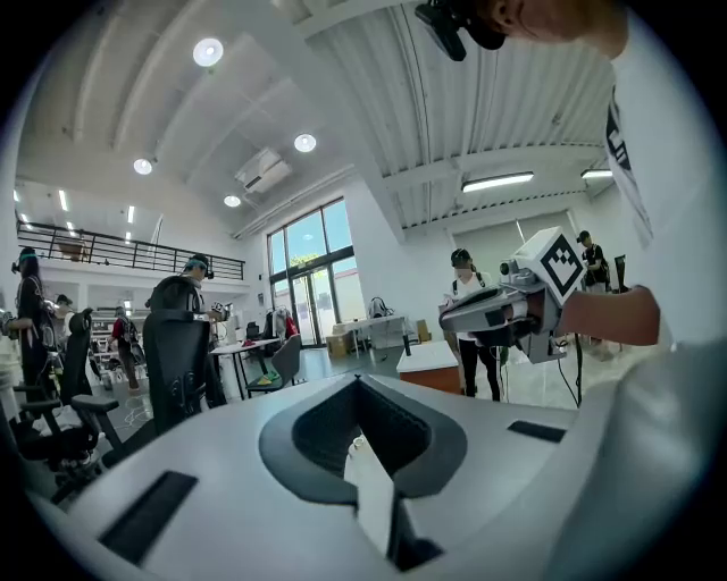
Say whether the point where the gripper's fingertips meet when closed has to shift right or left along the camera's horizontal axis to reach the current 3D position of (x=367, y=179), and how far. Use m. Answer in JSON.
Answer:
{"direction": "right", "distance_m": 0.093}

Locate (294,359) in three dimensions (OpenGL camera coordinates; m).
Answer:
(-0.568, -0.610, -1.419)

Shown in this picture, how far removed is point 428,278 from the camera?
11.492 feet

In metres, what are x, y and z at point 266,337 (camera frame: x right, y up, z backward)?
(-2.806, -1.426, -4.772)

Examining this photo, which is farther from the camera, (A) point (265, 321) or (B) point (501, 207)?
(A) point (265, 321)

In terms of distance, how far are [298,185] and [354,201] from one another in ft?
6.139

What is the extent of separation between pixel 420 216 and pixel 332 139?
2890 millimetres

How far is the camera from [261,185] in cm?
409.7

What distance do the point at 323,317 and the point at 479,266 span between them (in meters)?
4.082

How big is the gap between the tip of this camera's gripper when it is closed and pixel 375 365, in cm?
273.8

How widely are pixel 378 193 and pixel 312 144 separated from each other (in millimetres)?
2675

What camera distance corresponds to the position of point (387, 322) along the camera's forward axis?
11.645 ft

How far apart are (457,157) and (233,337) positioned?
23.263 feet

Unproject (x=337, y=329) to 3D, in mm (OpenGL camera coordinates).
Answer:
(-472, -890, -3859)

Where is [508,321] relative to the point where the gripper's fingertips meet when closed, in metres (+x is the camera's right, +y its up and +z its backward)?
(0.163, 0.018, -0.048)

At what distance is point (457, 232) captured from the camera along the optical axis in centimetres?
333.5

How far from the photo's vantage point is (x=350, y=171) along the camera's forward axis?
3.964 meters

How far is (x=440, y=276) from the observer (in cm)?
342.7

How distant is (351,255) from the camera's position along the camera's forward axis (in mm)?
4411

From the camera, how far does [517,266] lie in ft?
0.564

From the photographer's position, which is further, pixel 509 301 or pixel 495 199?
pixel 495 199

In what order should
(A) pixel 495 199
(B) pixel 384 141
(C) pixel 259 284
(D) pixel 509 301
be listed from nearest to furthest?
1. (D) pixel 509 301
2. (B) pixel 384 141
3. (A) pixel 495 199
4. (C) pixel 259 284

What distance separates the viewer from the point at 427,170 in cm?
179.0

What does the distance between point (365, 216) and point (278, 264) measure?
3.257m

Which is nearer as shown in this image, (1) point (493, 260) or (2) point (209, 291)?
(1) point (493, 260)

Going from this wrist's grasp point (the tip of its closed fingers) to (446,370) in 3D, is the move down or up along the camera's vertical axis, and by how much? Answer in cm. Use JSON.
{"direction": "down", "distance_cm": 46.9}

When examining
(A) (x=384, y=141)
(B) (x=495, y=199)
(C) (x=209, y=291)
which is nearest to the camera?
(A) (x=384, y=141)
